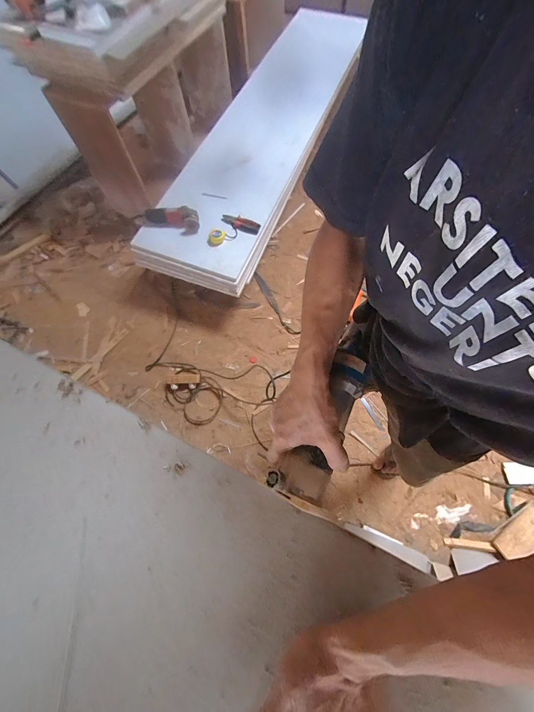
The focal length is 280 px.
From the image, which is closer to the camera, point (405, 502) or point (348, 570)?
point (348, 570)

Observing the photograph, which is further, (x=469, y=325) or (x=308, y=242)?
(x=308, y=242)

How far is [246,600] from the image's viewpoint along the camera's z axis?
34.6cm

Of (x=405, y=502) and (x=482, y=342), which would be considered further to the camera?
(x=405, y=502)

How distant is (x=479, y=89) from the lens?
156 millimetres

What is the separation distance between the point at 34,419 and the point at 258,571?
1.366ft

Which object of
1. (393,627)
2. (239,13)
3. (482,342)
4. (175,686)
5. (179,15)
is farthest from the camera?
(239,13)

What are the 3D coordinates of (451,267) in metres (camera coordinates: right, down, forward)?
(0.142, -0.068, 0.215)

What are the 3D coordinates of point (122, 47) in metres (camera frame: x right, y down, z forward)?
(-0.580, -1.241, 1.128)

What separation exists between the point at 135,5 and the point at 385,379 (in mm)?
1851

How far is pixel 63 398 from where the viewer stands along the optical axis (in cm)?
46.0

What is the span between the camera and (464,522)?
1.095m

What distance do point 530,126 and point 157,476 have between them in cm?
48.3

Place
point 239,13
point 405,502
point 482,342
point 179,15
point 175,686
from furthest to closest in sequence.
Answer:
point 239,13 > point 179,15 > point 405,502 > point 175,686 > point 482,342

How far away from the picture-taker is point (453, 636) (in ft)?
0.788

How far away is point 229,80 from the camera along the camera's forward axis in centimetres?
201.3

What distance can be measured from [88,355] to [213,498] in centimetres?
137.9

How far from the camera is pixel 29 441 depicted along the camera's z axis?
44.4 centimetres

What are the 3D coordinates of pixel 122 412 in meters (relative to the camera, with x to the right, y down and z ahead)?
(-0.226, 0.089, 0.439)

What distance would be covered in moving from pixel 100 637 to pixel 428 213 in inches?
22.19

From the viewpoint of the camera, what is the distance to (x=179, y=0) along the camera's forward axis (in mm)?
1284

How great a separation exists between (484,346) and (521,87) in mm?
162

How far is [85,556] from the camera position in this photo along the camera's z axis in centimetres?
35.8
